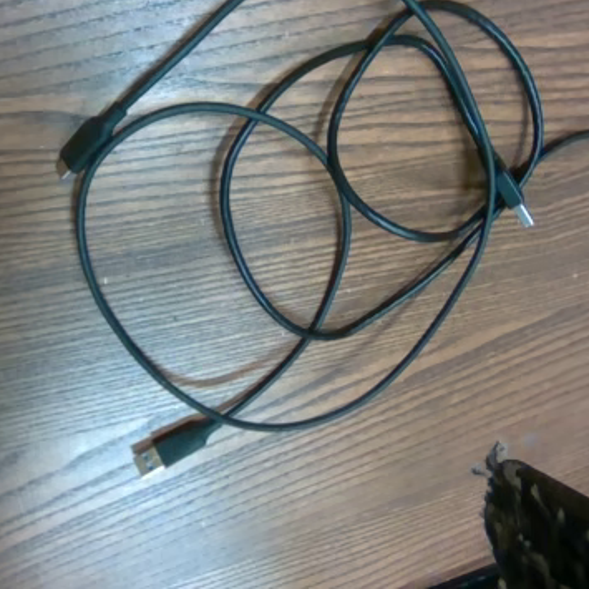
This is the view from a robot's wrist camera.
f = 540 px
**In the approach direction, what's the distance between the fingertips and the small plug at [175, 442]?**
6.0in

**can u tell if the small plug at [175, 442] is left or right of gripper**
Left

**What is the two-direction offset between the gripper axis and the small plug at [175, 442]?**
Left 1.1in, down 5.0in

